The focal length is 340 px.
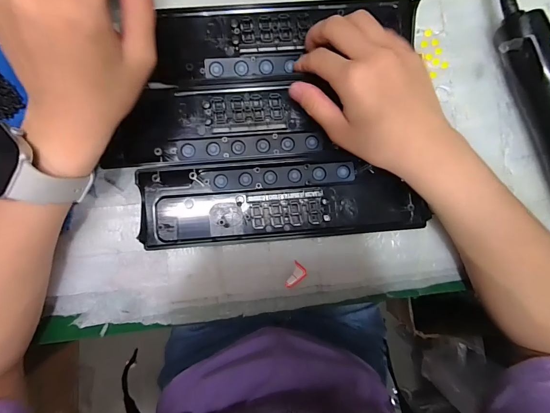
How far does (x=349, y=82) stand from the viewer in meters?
0.234

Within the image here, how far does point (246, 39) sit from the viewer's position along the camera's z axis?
0.975 ft

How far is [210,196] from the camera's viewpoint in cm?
29.7

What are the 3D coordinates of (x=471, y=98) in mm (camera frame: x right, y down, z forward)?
(181, -99, 313)

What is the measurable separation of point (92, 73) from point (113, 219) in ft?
0.468

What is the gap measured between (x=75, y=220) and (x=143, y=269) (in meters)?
0.073

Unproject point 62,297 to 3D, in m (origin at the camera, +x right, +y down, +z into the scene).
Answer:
(-0.188, 0.080, 0.297)

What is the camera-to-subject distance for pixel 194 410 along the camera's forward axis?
393 millimetres

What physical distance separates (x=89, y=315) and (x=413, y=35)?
383 mm

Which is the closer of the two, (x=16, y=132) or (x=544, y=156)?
(x=16, y=132)

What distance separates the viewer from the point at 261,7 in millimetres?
297

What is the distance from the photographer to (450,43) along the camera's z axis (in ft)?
1.014

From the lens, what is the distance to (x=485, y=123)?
31.5 cm

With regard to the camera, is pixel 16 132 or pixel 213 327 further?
pixel 213 327

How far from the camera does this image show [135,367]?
1.038m

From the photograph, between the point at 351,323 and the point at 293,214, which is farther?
the point at 351,323

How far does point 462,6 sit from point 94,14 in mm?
312

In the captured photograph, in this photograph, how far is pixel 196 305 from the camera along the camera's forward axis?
1.007 ft

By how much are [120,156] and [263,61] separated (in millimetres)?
152

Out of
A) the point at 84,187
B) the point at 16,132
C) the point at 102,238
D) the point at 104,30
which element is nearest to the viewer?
the point at 104,30

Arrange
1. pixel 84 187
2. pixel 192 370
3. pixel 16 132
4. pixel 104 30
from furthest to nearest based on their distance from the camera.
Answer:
pixel 192 370, pixel 84 187, pixel 16 132, pixel 104 30

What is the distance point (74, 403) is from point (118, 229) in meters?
1.075

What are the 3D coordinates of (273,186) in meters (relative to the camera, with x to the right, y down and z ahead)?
(-0.002, -0.018, 0.300)
